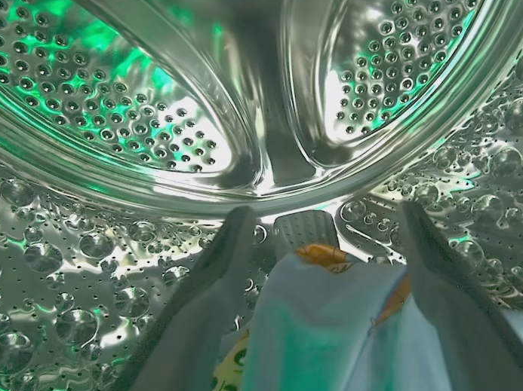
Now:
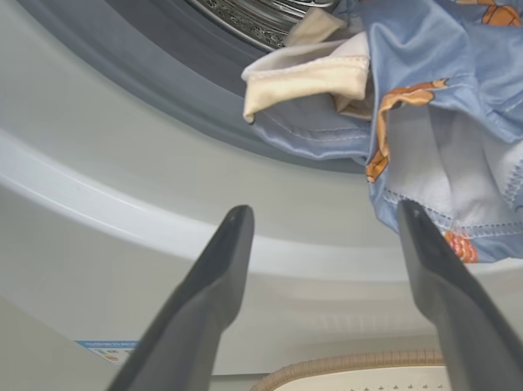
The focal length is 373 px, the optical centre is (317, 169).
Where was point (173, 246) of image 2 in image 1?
out of view
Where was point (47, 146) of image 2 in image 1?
out of view
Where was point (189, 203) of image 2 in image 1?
out of view
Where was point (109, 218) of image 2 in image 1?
out of view
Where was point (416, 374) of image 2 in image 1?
out of view
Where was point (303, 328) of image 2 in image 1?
out of view
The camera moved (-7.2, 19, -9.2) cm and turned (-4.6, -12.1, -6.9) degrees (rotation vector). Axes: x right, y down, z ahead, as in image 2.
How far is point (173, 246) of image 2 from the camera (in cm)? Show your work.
In image 1: out of view, so can't triangulate
Depth ≈ 19.4 cm
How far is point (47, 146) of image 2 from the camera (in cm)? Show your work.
In image 1: out of view, so can't triangulate
Depth ≈ 17.8 cm
